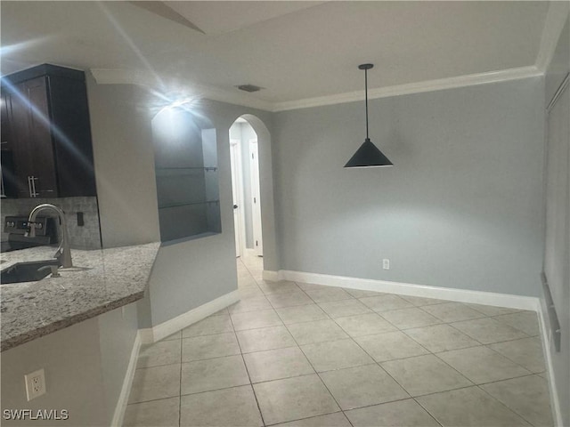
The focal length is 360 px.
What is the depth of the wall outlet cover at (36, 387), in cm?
156.3
